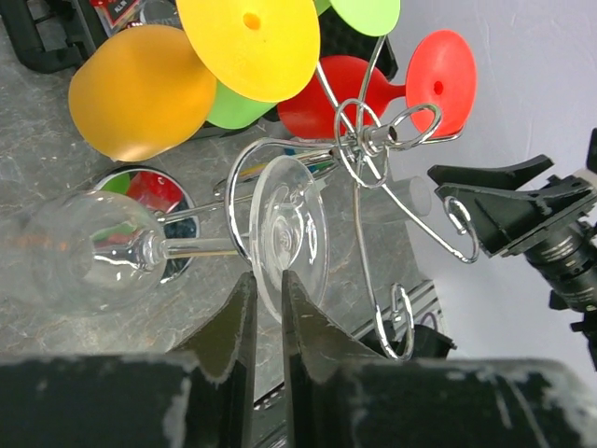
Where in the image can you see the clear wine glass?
(91, 247)

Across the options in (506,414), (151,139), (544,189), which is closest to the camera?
(506,414)

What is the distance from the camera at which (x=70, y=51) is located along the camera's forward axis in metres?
0.406

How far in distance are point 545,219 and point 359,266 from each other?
15.94 inches

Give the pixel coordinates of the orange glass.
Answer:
[144,89]

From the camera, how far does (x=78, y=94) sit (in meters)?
0.250

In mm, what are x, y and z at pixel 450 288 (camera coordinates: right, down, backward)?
(340, 146, -922)

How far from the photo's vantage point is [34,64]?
15.78 inches

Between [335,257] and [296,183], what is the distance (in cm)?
55.1

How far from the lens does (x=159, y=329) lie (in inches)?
18.21

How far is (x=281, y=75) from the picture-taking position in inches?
7.11

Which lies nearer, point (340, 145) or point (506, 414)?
point (506, 414)

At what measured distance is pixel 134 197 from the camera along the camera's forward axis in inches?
17.79

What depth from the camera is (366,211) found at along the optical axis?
2.631 feet

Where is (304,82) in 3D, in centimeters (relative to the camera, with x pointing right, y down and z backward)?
(0.3, -6.6, -18.8)

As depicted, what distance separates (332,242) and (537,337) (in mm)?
472

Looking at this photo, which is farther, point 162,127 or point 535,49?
point 535,49

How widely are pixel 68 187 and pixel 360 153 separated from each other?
0.332 m

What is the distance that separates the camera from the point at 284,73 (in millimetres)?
182
